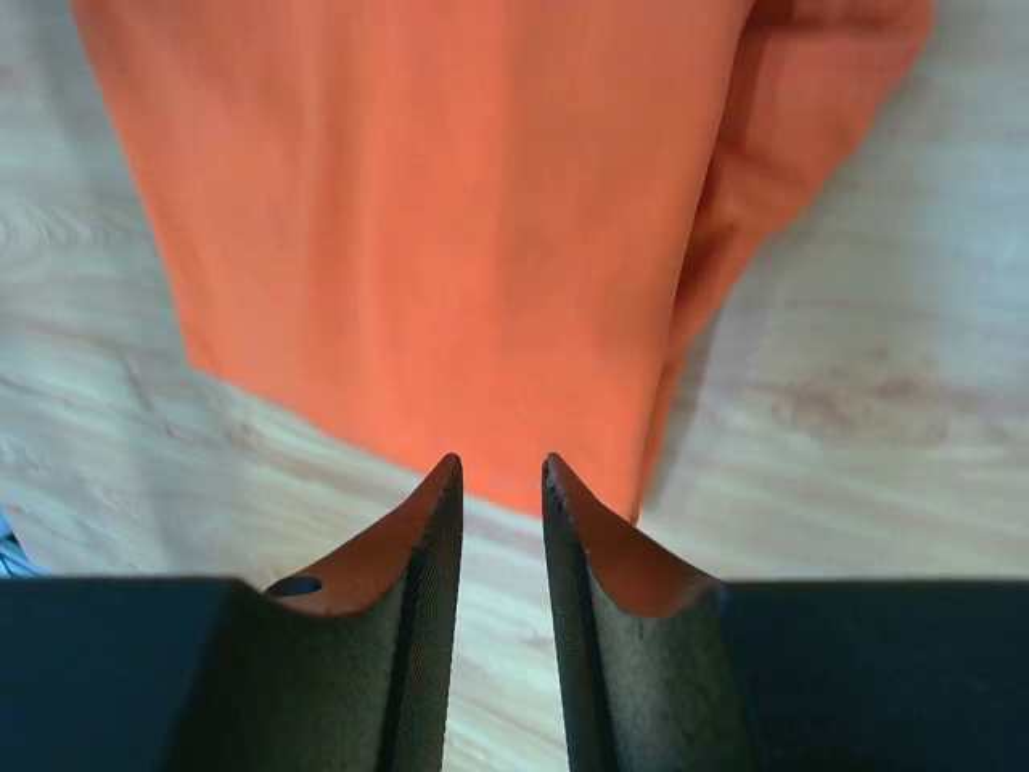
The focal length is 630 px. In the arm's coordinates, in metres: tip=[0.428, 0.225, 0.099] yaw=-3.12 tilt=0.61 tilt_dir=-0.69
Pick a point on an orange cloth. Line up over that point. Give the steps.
Orange cloth: at (452, 224)
Going straight down, the gripper lands at: (581, 383)
Gap right in the image ≈ -0.042 m
Gap up in the image ≈ 0.044 m
Image right, in the arm's axes = (cos(yaw), sin(yaw)) = (cos(-3.12), sin(-3.12)) = (-1.000, -0.022)
Image up, in the arm's axes = (-sin(yaw), cos(yaw)) = (0.022, -1.000)
Move = gap right × image right + gap up × image up = -0.042 × (-1.000, -0.022) + 0.044 × (0.022, -1.000) = (0.043, -0.043) m
New position = tip + move = (0.428, 0.225) + (0.043, -0.043) = (0.471, 0.182) m
Distance to move = √(0.043² + (-0.043)²) = 0.061 m
Lined up to begin with (within 0.02 m)? 0.061 ≥ 0.02, so no
